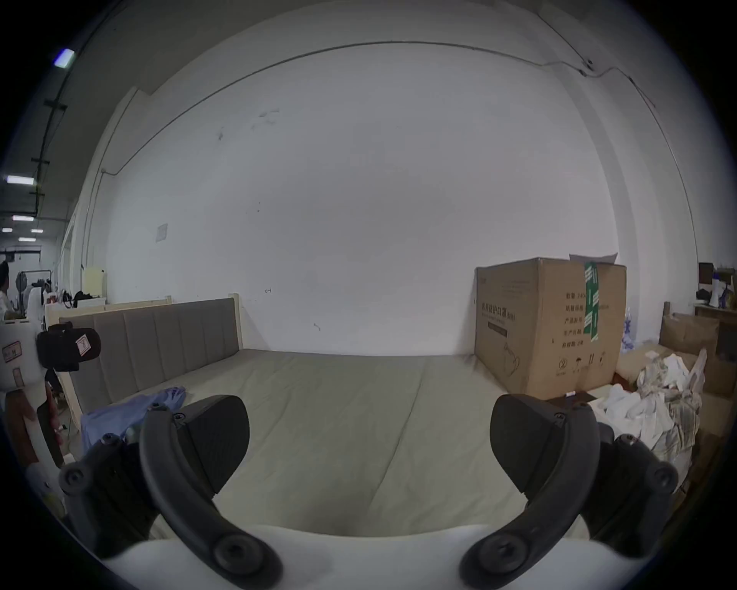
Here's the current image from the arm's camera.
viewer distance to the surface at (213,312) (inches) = 43.1
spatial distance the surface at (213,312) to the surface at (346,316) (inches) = 32.1
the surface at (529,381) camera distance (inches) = 22.1
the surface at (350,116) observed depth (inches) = 47.0
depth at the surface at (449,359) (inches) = 43.3
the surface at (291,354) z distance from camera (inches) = 49.7
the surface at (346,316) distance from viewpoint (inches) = 49.7
